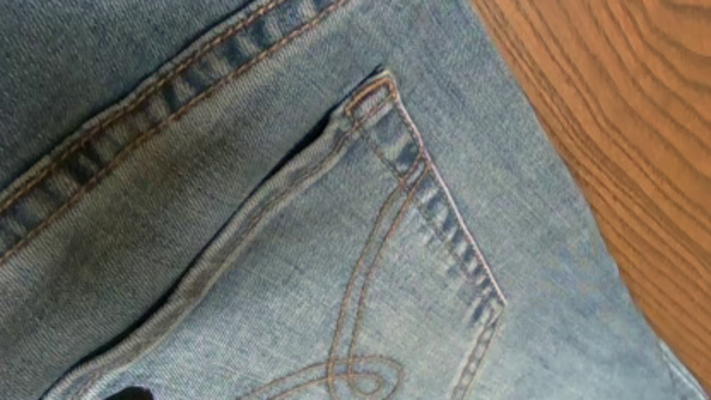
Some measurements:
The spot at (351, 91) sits 165 millimeters from the camera.
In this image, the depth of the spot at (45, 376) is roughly 161 millimeters.
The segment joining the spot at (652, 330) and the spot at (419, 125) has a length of 197 millimeters.
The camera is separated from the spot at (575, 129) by 205 millimeters.
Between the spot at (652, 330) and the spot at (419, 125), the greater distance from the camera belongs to the spot at (652, 330).
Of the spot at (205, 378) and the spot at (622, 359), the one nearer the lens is the spot at (205, 378).
